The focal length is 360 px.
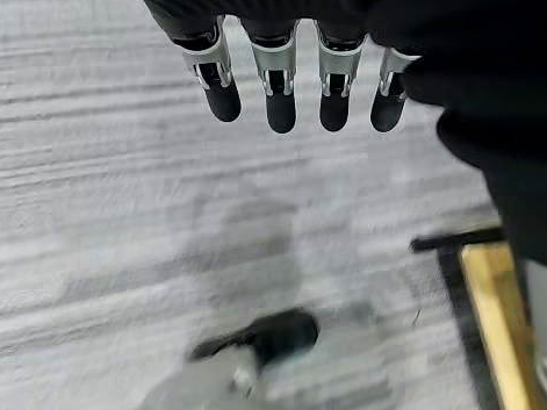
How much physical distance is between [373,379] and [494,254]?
0.271 meters

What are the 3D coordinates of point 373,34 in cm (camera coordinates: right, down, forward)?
(2.1, -3.5, 7.3)

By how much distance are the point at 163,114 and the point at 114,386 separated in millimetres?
415

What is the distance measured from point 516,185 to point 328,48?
101 millimetres

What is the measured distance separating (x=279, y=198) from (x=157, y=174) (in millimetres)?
200

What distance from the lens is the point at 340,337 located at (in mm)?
579

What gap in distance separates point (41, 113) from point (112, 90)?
0.109 meters

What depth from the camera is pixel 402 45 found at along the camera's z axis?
6.8 cm

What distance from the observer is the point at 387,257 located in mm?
618

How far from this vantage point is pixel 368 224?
0.628m

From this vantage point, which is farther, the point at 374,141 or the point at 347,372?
the point at 374,141

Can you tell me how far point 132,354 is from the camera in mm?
539

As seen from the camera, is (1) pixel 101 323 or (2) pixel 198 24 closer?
(2) pixel 198 24

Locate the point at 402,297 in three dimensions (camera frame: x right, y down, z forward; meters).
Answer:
(0.220, 0.158, 0.606)

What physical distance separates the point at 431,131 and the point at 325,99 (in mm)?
589

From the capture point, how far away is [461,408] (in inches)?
22.80

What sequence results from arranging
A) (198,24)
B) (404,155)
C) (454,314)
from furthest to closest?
(404,155)
(454,314)
(198,24)

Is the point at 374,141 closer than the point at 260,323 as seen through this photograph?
No

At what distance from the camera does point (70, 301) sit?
0.546 m

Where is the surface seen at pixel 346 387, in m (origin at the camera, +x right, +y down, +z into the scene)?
(0.115, 0.284, 0.565)

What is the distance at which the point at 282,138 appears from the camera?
643 millimetres

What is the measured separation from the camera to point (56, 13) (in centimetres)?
63.6

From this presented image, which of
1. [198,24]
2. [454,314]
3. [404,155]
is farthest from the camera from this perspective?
[404,155]
